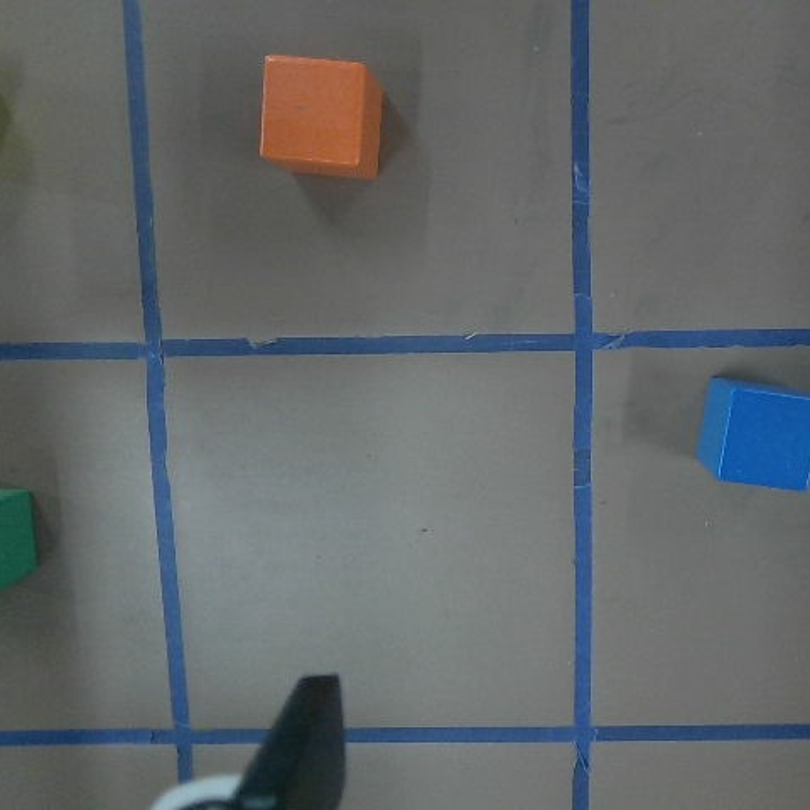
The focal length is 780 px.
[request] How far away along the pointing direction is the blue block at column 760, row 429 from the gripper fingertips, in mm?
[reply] 241 millimeters
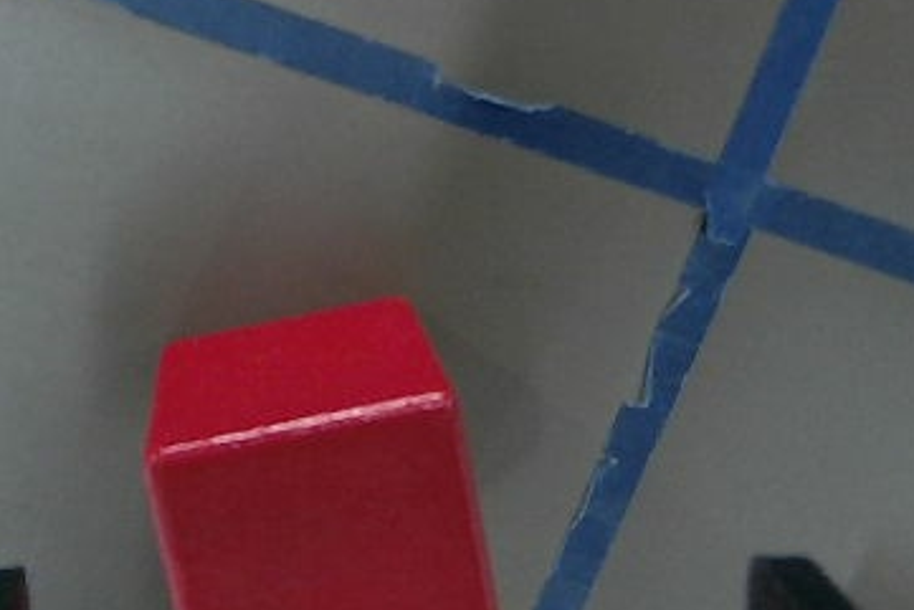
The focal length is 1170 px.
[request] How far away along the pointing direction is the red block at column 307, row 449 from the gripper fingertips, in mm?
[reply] 19 millimeters
